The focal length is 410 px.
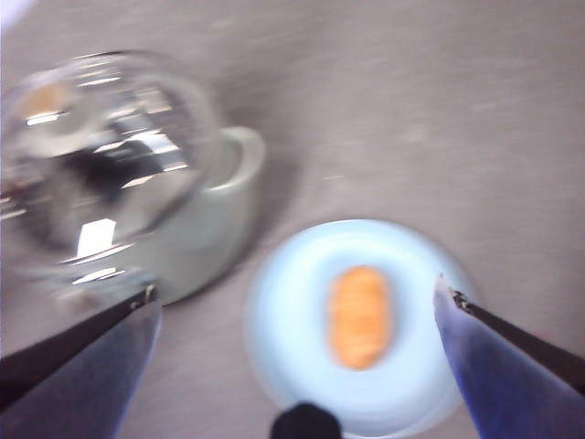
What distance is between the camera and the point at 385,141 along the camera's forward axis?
48.8 centimetres

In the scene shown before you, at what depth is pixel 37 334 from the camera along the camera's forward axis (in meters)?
0.449

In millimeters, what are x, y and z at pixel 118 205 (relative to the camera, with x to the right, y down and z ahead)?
(-213, -15, 485)

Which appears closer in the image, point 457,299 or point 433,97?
point 457,299

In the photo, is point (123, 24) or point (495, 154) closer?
point (495, 154)

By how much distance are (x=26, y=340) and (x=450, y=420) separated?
434mm

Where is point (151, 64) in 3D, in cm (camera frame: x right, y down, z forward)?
(-14.6, -15.1, 40.8)

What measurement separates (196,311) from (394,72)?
0.382 m

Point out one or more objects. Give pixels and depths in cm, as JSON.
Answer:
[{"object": "plate", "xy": [292, 358], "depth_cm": 38.4}]

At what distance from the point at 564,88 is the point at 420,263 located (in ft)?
0.919

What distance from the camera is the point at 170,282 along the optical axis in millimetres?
376

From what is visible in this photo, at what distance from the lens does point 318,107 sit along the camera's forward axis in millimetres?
531

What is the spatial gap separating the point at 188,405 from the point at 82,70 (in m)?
0.336

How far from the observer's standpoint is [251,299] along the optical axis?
42.5 cm

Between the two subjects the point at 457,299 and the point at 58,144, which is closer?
the point at 457,299

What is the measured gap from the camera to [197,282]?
0.400m

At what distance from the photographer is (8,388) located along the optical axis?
6.9 centimetres

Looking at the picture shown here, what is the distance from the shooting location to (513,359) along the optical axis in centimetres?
9.1
